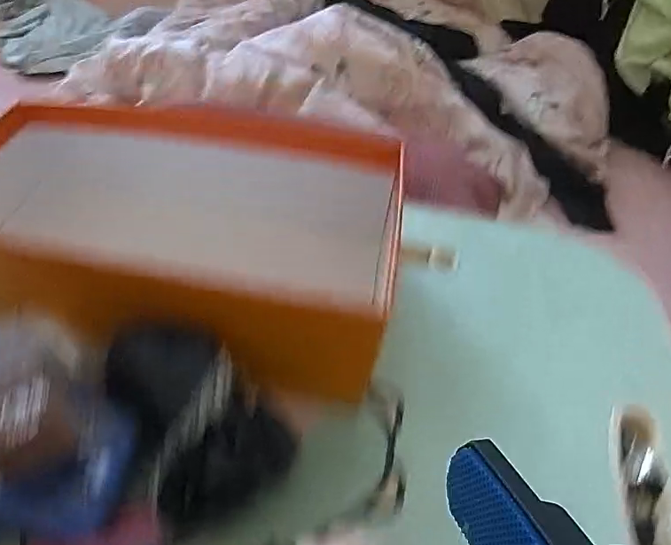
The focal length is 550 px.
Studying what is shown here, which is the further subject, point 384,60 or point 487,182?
point 384,60

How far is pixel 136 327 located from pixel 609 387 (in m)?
0.235

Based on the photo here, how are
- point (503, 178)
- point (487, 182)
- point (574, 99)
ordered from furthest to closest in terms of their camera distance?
point (574, 99)
point (503, 178)
point (487, 182)

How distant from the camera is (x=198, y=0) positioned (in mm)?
945

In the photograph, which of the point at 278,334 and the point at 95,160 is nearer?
the point at 278,334

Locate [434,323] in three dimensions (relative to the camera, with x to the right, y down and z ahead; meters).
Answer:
(0.051, 0.025, 0.276)

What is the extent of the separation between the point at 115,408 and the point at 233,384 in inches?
1.86

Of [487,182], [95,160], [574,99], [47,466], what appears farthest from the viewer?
[574,99]

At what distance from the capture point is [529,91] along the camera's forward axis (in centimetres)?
75.7

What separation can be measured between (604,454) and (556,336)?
0.241 ft

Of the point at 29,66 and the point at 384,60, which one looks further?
the point at 29,66

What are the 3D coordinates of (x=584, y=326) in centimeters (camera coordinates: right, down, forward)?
(14.5, 2.9, 29.0)

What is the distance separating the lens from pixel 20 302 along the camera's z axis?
8.65 inches

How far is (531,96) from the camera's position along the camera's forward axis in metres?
0.749

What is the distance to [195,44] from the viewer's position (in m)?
0.572

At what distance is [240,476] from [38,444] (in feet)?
0.241

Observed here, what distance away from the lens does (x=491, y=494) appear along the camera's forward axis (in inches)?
3.65

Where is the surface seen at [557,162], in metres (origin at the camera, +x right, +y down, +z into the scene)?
(0.314, -0.150, 0.703)

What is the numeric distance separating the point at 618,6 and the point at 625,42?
0.359ft

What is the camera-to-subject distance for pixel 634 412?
9.80 inches

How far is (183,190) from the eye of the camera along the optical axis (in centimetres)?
26.6

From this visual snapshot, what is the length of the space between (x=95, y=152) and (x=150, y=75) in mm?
317

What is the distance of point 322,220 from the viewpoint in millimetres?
261
